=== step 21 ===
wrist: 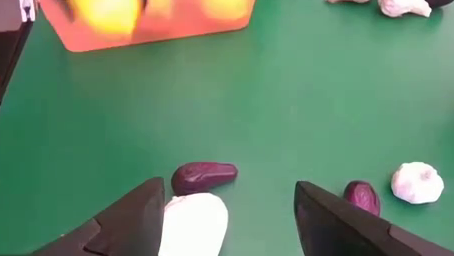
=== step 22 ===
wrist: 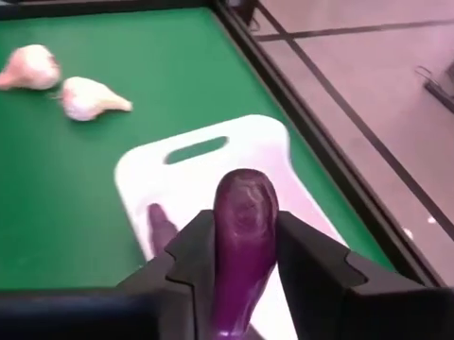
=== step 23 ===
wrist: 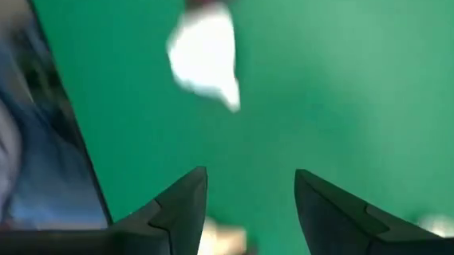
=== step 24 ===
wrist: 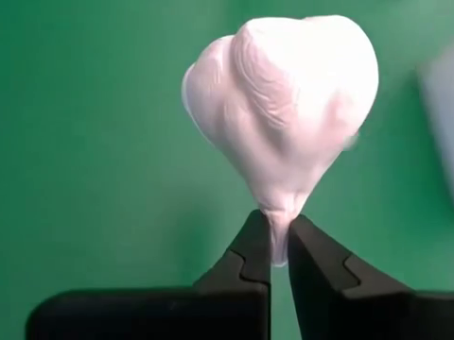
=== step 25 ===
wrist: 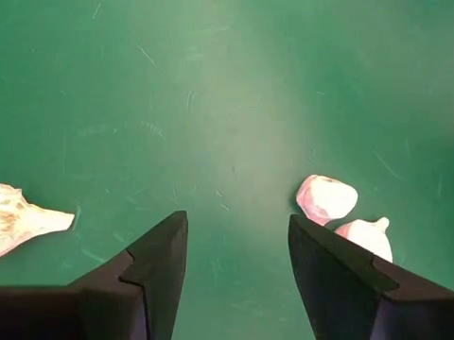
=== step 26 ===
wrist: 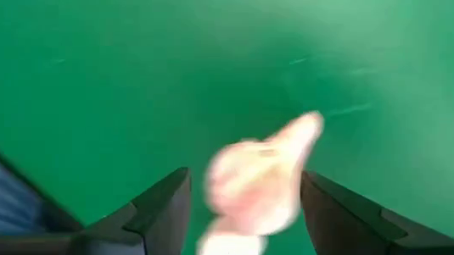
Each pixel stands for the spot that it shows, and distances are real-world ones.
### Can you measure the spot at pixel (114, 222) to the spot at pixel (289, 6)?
About 4.7in.

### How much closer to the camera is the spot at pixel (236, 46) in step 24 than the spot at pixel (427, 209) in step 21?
7.2in.

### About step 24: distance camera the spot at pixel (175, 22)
About 10.2in.

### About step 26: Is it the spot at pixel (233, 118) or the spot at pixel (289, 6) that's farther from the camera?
The spot at pixel (233, 118).

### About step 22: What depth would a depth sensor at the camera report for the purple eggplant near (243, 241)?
About 3.8in.

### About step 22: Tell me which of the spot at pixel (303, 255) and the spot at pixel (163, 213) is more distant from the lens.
The spot at pixel (163, 213).

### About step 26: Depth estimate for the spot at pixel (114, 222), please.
About 2.4in.

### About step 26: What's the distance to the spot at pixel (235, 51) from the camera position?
About 5.6in.

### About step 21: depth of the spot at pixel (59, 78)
About 14.1in.

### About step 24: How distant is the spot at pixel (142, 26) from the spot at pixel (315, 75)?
About 8.1in.

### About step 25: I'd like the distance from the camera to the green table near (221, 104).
About 8.8in.

